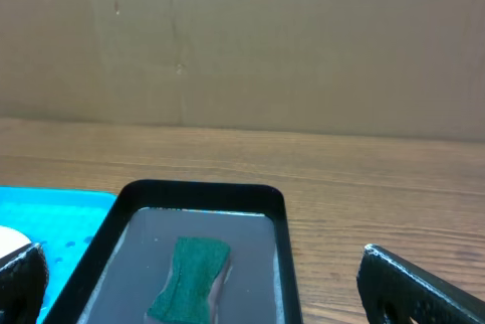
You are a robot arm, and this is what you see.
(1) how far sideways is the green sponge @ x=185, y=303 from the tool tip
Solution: 1.3cm to the left
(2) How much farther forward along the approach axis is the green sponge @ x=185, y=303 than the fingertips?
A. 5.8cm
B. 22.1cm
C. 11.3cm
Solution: C
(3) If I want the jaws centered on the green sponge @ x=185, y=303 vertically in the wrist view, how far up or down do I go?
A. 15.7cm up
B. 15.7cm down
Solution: B
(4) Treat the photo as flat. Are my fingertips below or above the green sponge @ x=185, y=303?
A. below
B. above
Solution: B
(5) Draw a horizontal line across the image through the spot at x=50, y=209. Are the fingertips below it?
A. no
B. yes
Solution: B
